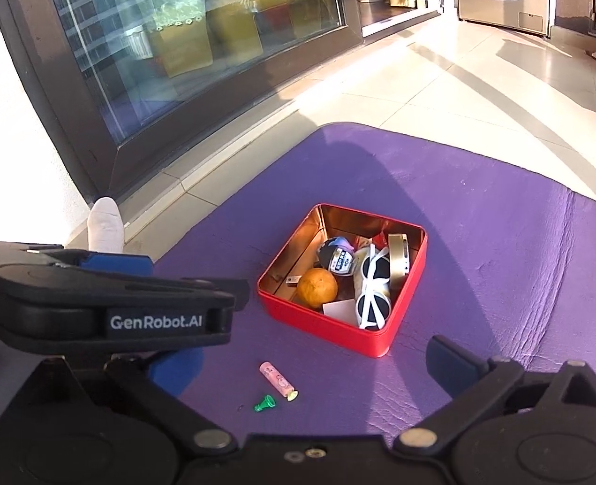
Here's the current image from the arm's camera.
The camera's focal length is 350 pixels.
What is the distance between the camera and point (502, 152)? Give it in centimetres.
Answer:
68.6 centimetres
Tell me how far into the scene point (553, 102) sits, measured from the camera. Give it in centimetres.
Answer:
84.7 centimetres
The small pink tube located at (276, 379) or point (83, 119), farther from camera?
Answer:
point (83, 119)
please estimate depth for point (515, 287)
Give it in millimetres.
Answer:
433 millimetres
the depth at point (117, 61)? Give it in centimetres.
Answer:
69.3 centimetres
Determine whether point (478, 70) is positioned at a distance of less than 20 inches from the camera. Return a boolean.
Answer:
false
